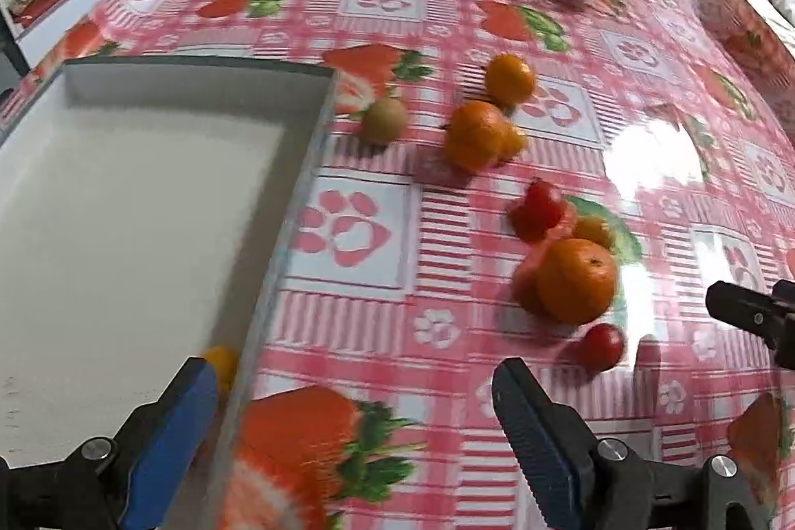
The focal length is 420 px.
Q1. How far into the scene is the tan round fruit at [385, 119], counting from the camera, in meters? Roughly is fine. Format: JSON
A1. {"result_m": 0.22}

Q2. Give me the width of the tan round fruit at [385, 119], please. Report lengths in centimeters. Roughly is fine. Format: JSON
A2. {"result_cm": 3}

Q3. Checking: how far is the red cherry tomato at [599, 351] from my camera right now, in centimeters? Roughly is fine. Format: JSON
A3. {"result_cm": 16}

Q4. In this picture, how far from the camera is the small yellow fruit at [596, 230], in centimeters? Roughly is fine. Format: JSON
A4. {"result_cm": 19}

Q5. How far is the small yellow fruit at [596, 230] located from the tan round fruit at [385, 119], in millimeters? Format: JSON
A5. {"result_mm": 124}

